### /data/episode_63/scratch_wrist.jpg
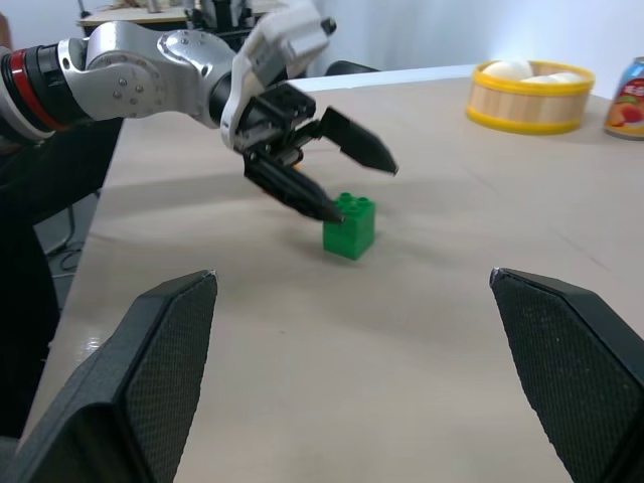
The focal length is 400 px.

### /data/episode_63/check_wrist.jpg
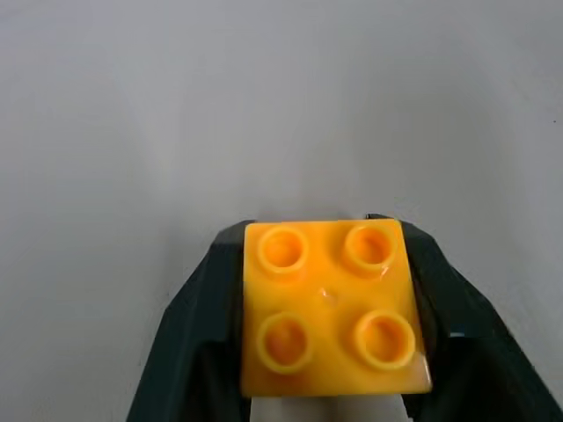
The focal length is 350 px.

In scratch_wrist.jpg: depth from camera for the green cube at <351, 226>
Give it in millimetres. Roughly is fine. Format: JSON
{"estimate_mm": 287}
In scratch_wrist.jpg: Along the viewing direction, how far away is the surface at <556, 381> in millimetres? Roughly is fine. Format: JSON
{"estimate_mm": 75}
